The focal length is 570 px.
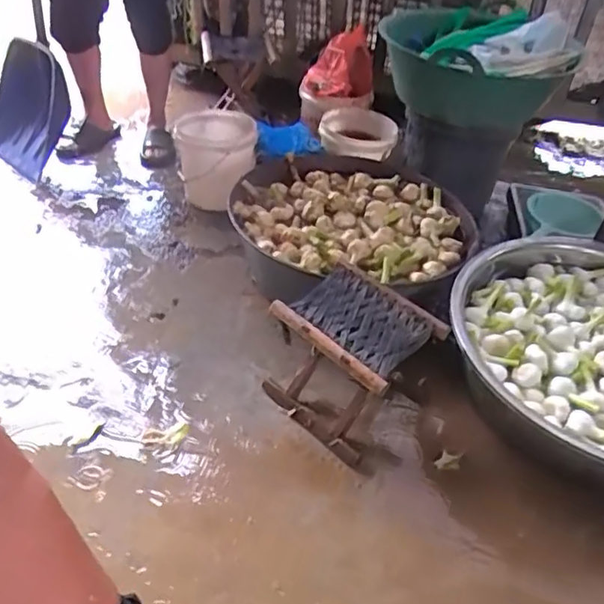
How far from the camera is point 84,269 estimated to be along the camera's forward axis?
5.088 ft

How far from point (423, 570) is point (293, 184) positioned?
999 mm

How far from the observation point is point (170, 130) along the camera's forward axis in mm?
2098

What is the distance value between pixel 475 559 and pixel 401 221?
76.8cm

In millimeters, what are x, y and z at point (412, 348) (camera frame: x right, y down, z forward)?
(202, 85, 1044)

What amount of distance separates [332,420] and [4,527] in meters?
0.92

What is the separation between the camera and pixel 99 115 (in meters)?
2.05

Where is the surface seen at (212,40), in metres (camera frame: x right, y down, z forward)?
(-0.324, -0.941, 2.071)

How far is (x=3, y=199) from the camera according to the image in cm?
184.6

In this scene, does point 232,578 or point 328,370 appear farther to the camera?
point 328,370

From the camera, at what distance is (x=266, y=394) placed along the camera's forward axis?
1.25m

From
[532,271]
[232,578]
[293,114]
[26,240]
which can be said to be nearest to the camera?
[232,578]

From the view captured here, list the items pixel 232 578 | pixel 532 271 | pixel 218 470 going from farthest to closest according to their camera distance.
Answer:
pixel 532 271 > pixel 218 470 > pixel 232 578

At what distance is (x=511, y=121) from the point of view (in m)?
1.20

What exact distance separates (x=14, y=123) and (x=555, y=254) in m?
1.78

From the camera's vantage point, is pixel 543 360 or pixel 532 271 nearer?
pixel 543 360

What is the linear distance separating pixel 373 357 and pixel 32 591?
2.610 ft

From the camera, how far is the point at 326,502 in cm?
109.7

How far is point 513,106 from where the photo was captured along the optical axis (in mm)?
1174

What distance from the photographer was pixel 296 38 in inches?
80.54

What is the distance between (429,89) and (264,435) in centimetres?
81.6

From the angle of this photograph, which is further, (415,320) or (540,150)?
(540,150)

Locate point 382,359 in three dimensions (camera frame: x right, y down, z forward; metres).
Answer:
(0.148, 0.106, 1.043)
